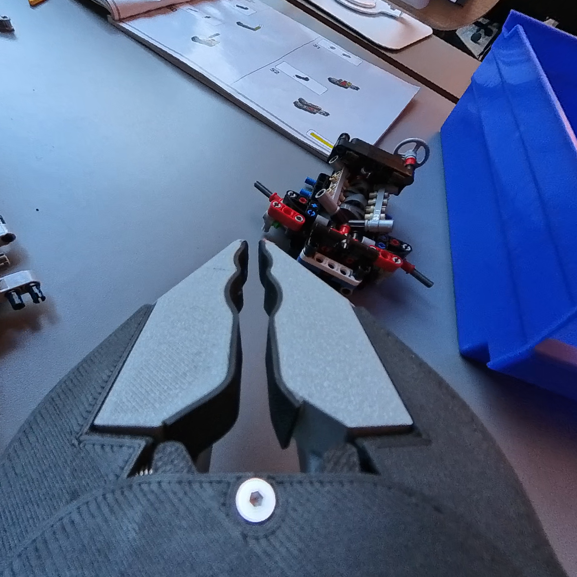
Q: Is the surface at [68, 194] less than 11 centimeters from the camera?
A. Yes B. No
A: B.
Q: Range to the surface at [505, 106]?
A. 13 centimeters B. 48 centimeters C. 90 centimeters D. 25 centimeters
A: D.
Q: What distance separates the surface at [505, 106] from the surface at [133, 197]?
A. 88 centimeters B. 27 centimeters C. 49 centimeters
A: B.
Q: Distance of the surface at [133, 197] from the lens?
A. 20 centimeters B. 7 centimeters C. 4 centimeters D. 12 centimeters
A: A.
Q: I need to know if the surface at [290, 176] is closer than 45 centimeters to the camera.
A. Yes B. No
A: A.
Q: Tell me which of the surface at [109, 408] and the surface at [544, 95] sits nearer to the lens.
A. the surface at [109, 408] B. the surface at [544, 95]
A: A.
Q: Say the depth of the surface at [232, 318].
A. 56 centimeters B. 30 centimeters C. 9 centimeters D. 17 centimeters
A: C.
